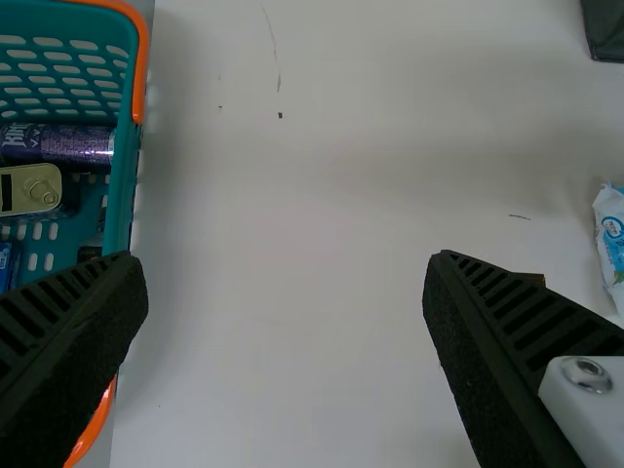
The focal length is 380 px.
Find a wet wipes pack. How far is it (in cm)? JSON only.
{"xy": [607, 205], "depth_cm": 38.7}
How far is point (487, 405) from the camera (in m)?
0.074
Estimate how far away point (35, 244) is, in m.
0.451
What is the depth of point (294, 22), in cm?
40.3
